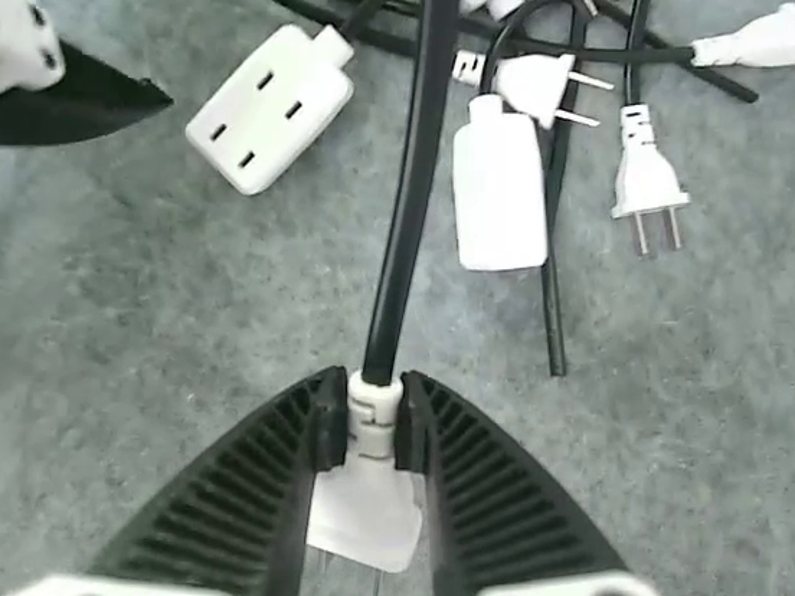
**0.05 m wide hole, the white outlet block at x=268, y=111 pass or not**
Yep.

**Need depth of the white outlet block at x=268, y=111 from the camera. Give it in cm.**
The white outlet block at x=268, y=111 sits 20.6 cm from the camera.

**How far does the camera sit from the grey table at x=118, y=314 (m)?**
Along the camera's viewing axis, the grey table at x=118, y=314 is 0.234 m out.

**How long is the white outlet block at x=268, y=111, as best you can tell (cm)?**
At full length, the white outlet block at x=268, y=111 measures close to 5.8 cm.

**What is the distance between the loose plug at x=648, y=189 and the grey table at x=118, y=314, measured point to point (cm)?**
The real-world distance between the loose plug at x=648, y=189 and the grey table at x=118, y=314 is approximately 19.3 cm.

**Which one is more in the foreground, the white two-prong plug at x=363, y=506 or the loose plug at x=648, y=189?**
The white two-prong plug at x=363, y=506 and the loose plug at x=648, y=189 differ in depth, and the closer of them is the white two-prong plug.

